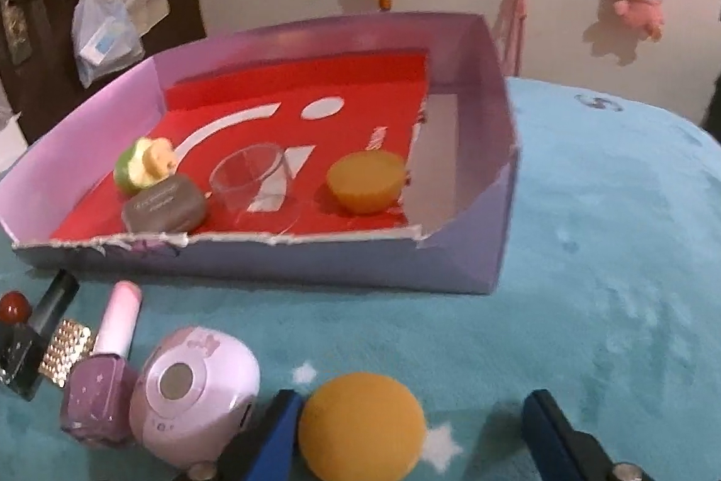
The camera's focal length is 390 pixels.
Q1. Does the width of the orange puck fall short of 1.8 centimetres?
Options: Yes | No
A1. No

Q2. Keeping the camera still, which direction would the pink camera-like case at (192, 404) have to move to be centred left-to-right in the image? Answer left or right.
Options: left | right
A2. right

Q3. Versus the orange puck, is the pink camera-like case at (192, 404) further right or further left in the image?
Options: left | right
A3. left

